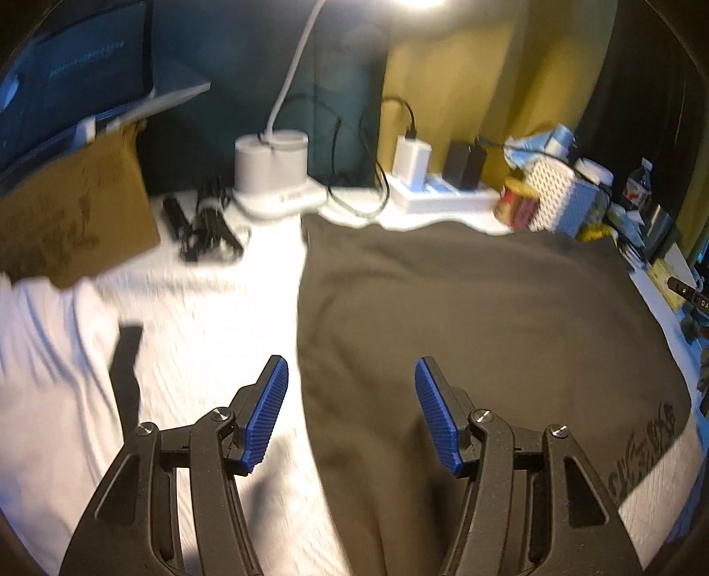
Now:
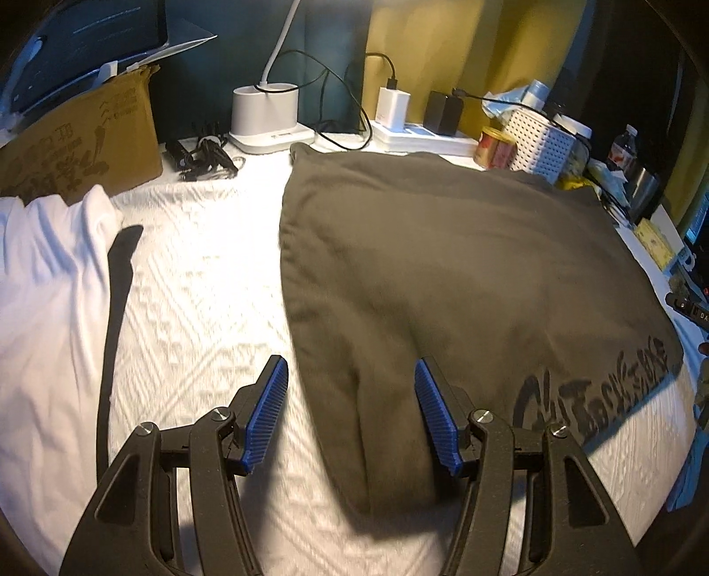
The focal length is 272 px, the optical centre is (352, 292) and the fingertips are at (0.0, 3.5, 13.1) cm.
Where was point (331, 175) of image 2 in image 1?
[346, 251]
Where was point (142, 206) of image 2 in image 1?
[141, 293]
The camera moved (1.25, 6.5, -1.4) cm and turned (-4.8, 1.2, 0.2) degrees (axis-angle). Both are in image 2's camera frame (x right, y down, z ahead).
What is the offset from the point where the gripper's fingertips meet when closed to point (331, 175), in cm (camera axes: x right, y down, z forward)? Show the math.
Same point in image 1: (346, 251)
Lens distortion: too large to triangulate
Depth by eye: about 22.7 cm
Right of the camera: about -1.8 cm
Down from the camera: about -10.5 cm
From the fingertips = (right, down, depth) - fingertips = (-1.8, -10.5, 22.7) - (0.0, 3.5, 13.1) = (-1.8, -14.0, 9.6) cm
Would closing now pinch that exact spot? no
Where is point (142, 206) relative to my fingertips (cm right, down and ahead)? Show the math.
Same point in image 1: (141, 293)
Lens distortion: too large to triangulate
Depth by eye: about 18.7 cm
Right of the camera: about -19.4 cm
Down from the camera: about -7.9 cm
From the fingertips = (right, down, depth) - fingertips = (-19.4, -7.9, 18.7) - (0.0, 3.5, 13.1) = (-19.4, -11.4, 5.6) cm
Would closing now pinch that exact spot? no
